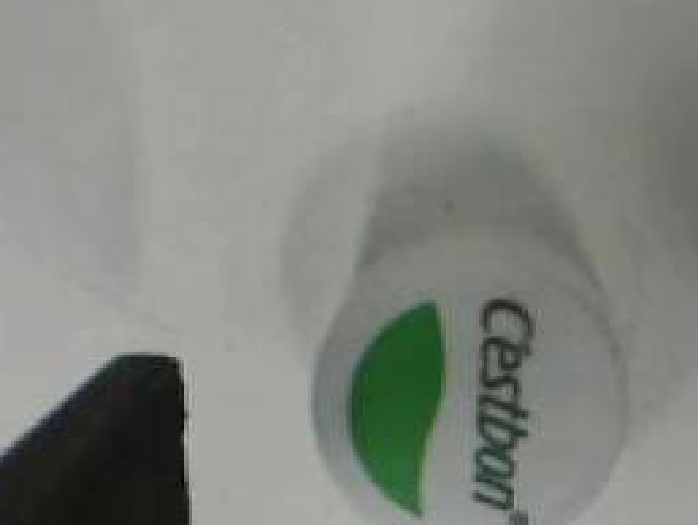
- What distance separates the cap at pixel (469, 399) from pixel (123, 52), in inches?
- 1.9 in.
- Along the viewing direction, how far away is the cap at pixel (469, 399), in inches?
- 5.0 in.
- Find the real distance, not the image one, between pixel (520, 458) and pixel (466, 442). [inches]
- 0.2 in.
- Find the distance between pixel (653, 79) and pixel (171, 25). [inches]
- 1.9 in.
